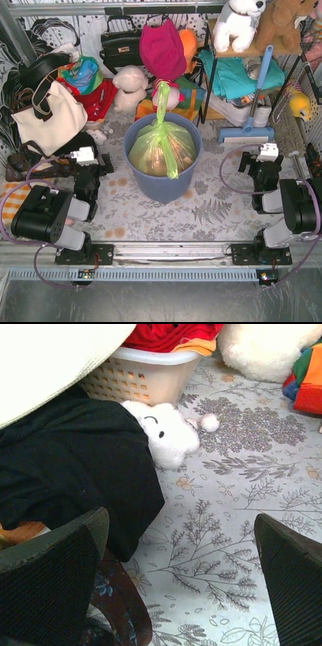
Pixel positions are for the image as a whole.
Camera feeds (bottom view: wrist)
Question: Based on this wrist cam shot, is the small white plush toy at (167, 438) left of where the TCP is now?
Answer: yes

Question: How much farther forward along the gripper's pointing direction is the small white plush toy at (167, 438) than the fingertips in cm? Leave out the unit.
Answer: 10.9

